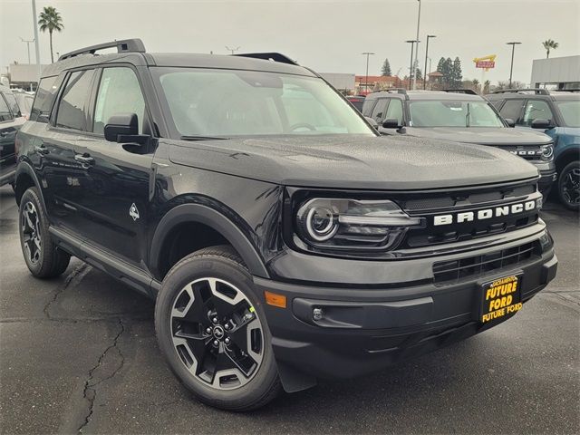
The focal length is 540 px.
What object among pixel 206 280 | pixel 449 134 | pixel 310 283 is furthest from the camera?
pixel 449 134

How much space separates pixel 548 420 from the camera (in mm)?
2738

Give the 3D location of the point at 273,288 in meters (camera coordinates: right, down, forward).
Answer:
(-0.07, 0.31, 2.34)

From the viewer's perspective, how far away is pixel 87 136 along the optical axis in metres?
3.92

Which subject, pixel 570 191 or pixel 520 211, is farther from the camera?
pixel 570 191

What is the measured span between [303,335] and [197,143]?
1.23m

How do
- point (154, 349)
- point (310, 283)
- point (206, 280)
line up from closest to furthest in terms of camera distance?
point (310, 283) < point (206, 280) < point (154, 349)

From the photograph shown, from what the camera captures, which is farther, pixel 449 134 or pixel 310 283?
pixel 449 134

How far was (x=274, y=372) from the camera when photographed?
2.54 metres

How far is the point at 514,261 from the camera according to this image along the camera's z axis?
109 inches

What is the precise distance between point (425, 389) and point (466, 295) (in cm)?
87

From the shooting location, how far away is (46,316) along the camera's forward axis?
160 inches

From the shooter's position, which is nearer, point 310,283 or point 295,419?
point 310,283

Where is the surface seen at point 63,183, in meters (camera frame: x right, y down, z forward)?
(-1.74, -0.26, 4.14)

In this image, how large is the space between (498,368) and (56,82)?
416cm

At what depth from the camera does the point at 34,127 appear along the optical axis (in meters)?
4.84

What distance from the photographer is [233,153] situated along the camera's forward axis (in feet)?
8.82

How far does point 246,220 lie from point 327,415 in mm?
1118

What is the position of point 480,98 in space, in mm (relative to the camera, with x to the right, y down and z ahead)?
(3391, -2118, 9555)

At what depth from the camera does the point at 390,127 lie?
5836 mm

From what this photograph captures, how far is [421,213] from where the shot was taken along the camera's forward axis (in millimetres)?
2379

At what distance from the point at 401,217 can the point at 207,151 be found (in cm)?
108

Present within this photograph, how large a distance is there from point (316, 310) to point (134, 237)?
5.01ft
